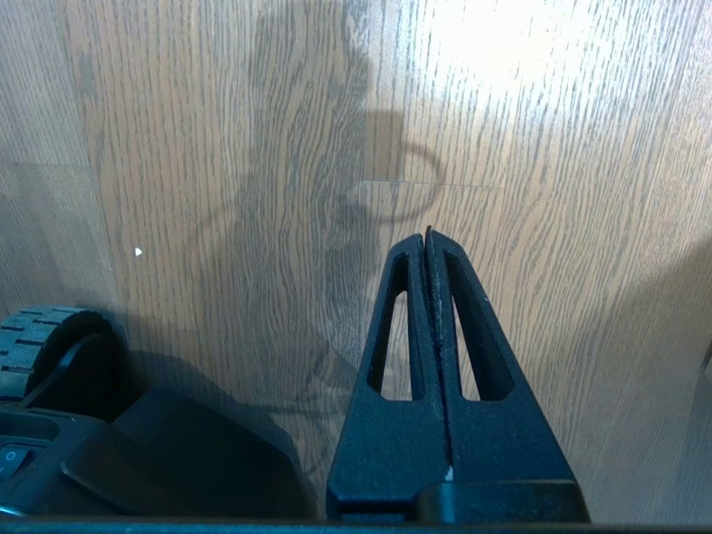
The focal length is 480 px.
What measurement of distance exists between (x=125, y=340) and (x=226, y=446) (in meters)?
0.170

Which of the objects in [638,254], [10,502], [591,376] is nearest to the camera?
[10,502]

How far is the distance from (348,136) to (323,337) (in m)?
0.211

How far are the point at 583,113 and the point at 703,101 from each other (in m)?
0.099

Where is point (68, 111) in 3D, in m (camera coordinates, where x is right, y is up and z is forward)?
(-0.254, 0.138, 0.433)

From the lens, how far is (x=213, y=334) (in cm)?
51.8

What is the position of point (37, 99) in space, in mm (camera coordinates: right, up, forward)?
(-280, 148, 430)

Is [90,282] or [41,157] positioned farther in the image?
[90,282]

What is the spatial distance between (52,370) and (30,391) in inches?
0.98

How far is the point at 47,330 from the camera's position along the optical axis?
0.431 metres

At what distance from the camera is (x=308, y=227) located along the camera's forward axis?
1.492 ft

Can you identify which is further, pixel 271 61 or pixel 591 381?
pixel 591 381

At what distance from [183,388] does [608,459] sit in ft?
1.656

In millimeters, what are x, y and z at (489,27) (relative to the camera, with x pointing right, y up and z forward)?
(106, 190, 368)

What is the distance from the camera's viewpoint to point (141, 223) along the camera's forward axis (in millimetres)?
471

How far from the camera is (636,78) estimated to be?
0.372 m

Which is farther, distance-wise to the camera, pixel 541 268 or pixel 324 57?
pixel 541 268

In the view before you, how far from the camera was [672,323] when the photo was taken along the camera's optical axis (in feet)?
1.510

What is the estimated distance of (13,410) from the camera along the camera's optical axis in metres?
0.355

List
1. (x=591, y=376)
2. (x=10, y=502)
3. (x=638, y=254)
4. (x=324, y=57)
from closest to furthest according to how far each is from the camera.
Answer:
(x=10, y=502) → (x=324, y=57) → (x=638, y=254) → (x=591, y=376)

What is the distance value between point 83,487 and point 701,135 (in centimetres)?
53.7

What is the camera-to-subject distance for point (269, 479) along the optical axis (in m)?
0.483

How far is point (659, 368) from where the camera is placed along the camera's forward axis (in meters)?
0.483
